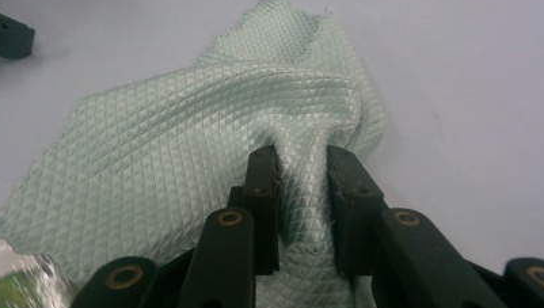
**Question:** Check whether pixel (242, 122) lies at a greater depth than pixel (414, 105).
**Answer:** No.

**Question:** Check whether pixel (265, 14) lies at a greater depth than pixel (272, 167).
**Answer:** Yes.

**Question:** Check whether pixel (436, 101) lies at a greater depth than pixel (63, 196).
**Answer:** Yes.

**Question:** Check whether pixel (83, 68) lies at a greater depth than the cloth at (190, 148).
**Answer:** Yes.

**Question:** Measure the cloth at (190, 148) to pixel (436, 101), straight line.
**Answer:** ~4.9 in.

